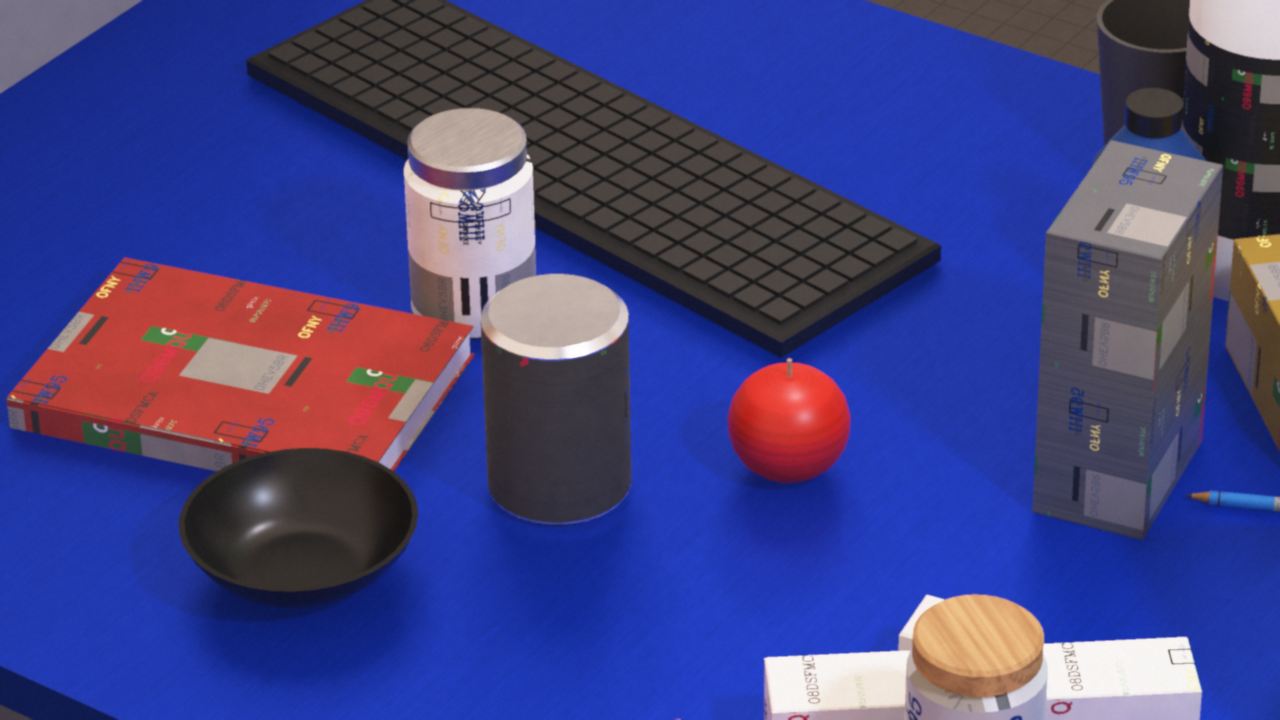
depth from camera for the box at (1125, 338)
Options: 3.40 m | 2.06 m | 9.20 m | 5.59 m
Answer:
2.06 m
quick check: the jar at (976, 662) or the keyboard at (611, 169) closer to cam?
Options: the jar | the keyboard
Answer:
the jar
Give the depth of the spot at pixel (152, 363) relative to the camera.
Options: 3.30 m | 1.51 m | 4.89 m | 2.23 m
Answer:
2.23 m
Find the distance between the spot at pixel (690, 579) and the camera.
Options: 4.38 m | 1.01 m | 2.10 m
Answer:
2.10 m
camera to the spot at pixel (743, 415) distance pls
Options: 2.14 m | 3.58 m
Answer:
2.14 m
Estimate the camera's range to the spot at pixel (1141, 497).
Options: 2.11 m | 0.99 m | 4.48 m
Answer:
2.11 m
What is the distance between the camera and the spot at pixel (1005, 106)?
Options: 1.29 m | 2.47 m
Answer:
2.47 m
